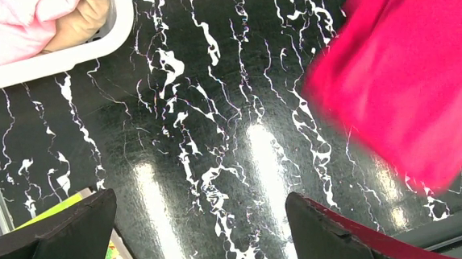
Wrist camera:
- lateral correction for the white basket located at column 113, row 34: left
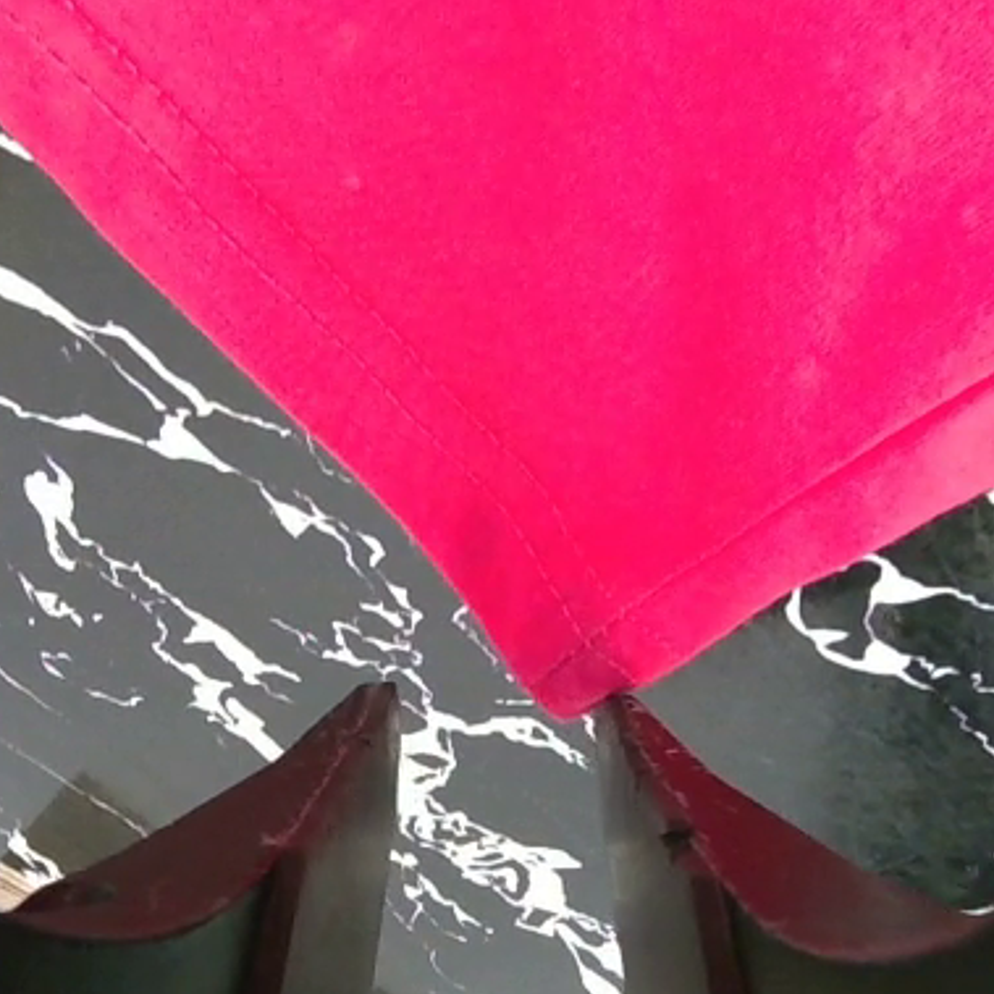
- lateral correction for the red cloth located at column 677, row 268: right
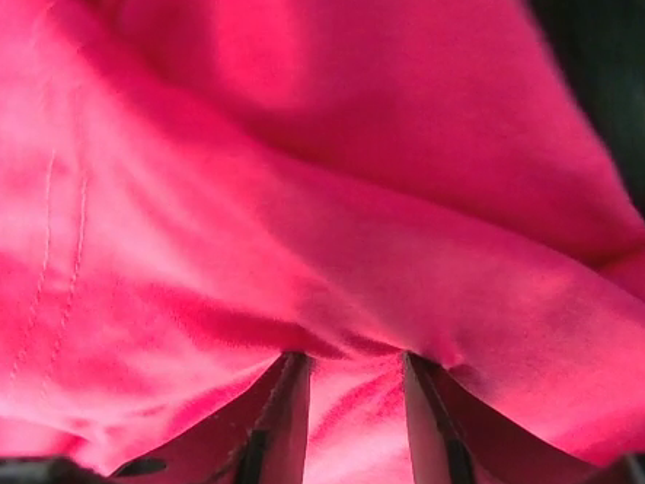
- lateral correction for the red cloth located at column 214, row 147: left
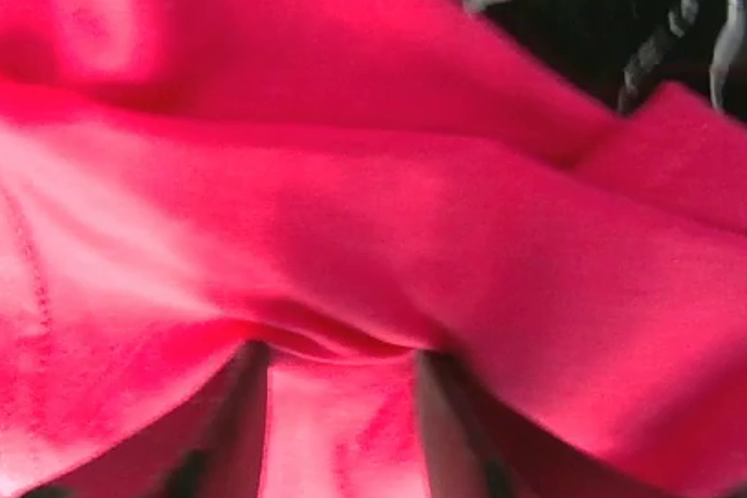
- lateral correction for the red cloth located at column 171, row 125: left
